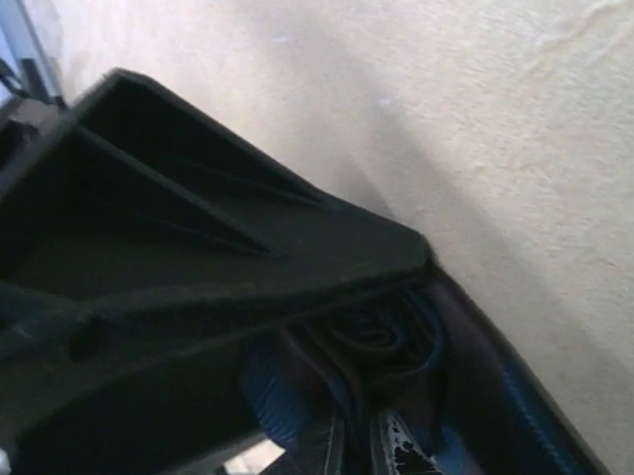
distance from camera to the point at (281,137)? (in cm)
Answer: 21.0 centimetres
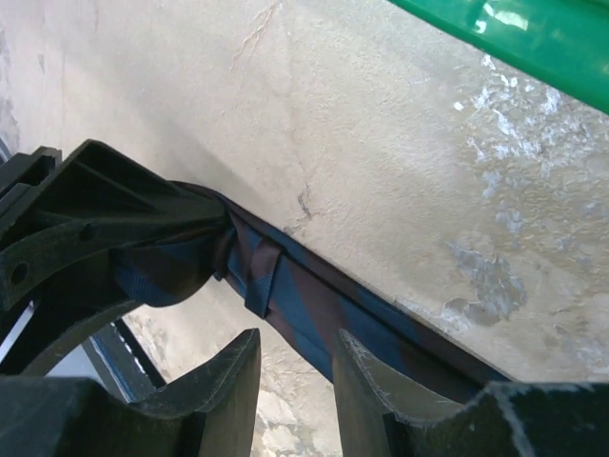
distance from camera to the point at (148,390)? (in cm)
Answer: 40.2 centimetres
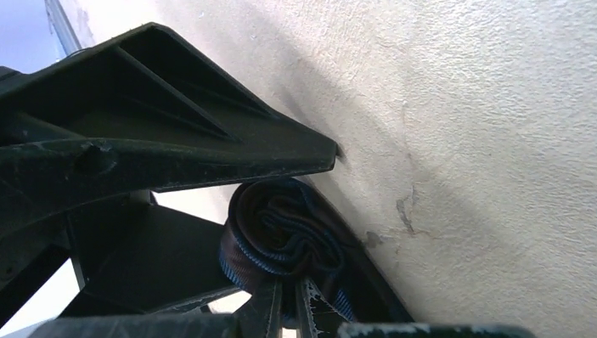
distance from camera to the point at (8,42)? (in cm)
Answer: 66.3 centimetres
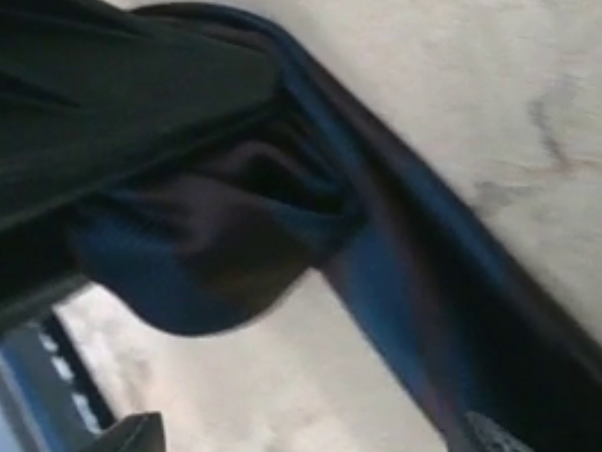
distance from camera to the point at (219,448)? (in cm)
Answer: 31.0 centimetres
